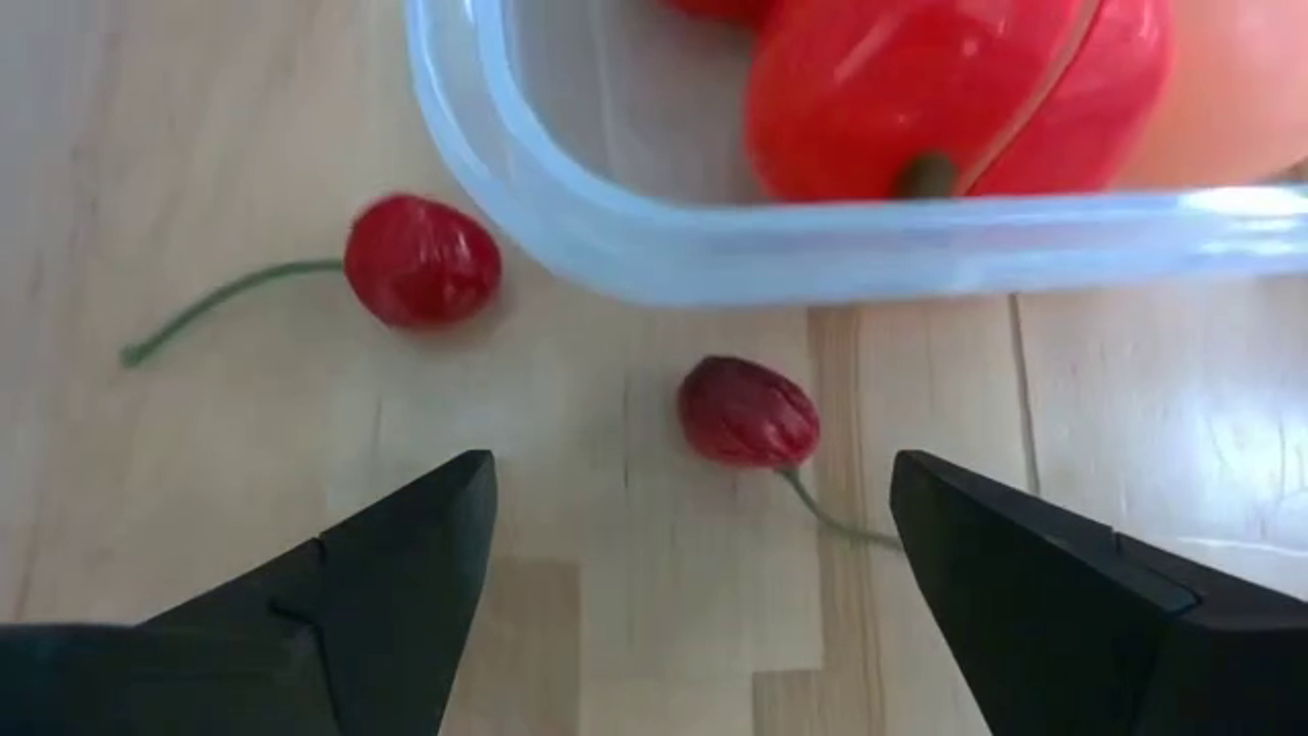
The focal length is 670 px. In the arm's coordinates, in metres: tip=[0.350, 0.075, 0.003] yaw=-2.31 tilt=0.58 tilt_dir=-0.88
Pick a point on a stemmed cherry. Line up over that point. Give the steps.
Stemmed cherry: at (751, 411)
Spot straight below the gripper: (704, 482)
Offset right in the picture ≈ 0.005 m
Offset up in the picture ≈ 0.010 m
Picture right, in the arm's axes = (cos(yaw), sin(yaw)) = (cos(-2.31), sin(-2.31)) = (-0.674, -0.739)
Picture up, in the arm's axes = (-sin(yaw), cos(yaw)) = (0.739, -0.674)
Move = offset right × picture right + offset up × picture up = 0.005 × (-0.674, -0.739) + 0.010 × (0.739, -0.674) = (0.004, -0.010) m
New position = tip + move = (0.350, 0.075) + (0.004, -0.010) = (0.354, 0.065) m
Length of the move = √(0.004² + (-0.010)²) = 0.011 m
Lined up before moving (within 0.02 m)? 0.011 < 0.02, so yes
